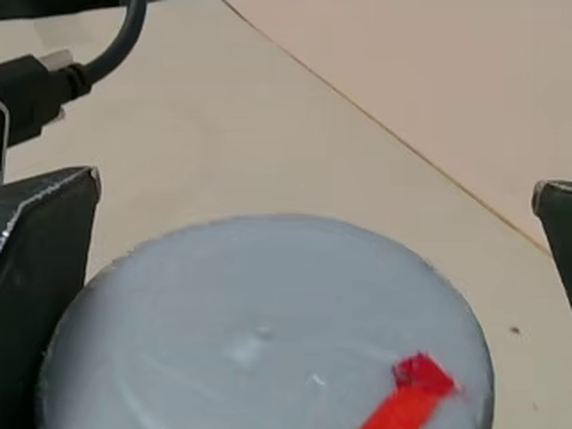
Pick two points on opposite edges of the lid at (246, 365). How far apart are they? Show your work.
Actual size ≈ 4.5 cm
Endpoints: (59, 330), (491, 411)
Apparent size = √((491 - 59)² + (411 - 330)²) = 440 px
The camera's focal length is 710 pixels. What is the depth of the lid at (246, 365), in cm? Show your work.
Depth = focal length × actual size / apparent size = 710 × 4.5 / 440 = 7.3 cm
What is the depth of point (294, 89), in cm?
54.2
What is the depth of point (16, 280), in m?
0.070
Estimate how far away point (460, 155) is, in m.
0.453
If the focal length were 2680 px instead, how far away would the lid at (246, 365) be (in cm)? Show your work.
Depth = focal length × actual size / apparent size = 2680 × 4.5 / 440 = 27.4 cm
